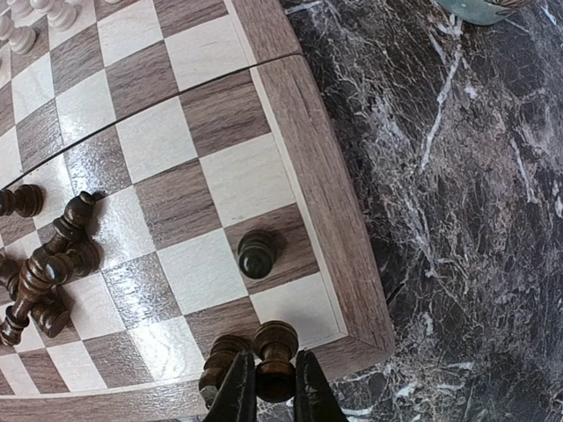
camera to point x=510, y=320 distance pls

150mm.

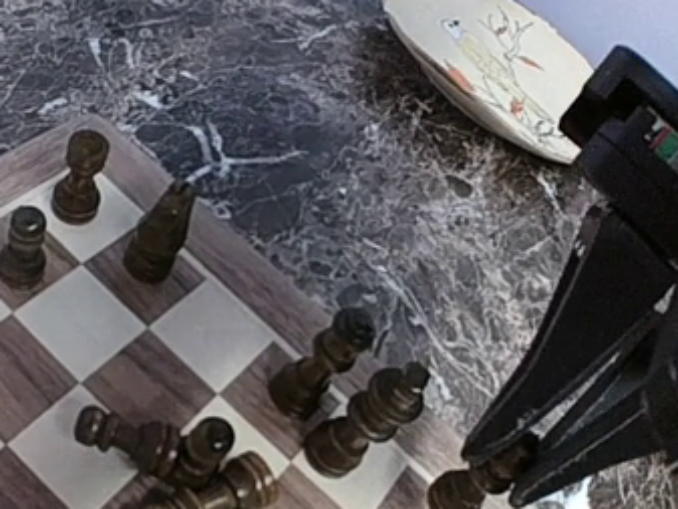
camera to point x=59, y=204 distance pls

215mm.

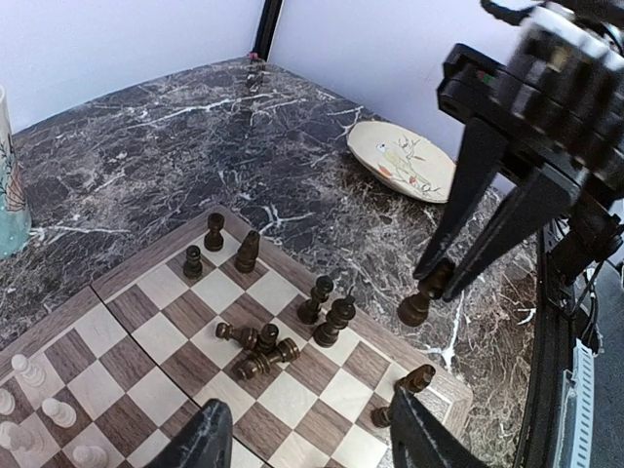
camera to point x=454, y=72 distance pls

124mm.

